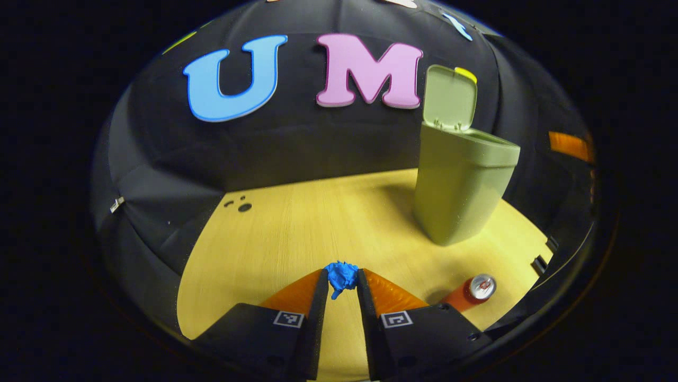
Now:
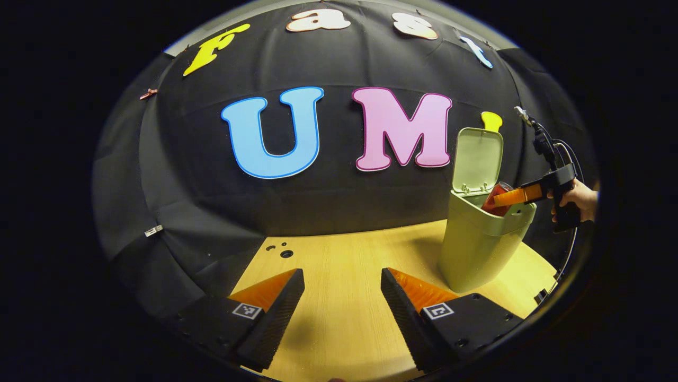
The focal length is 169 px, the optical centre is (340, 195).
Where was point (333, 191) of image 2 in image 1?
[291, 131]
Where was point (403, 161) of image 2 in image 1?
[369, 98]
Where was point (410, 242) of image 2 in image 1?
[380, 188]
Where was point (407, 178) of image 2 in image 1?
[373, 118]
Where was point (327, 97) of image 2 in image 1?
[290, 42]
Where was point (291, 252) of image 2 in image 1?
[250, 206]
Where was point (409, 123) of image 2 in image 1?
[375, 65]
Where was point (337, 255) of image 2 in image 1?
[299, 205]
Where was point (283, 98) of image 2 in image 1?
[245, 47]
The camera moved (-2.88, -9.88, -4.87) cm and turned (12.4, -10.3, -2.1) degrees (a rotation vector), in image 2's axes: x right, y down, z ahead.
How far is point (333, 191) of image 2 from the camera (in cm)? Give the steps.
In image 1: (291, 131)
Lens distortion: too large to triangulate
Depth ≈ 57.0 cm
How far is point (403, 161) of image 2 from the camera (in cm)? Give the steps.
In image 1: (369, 98)
Lens distortion: too large to triangulate
Depth ≈ 52.8 cm
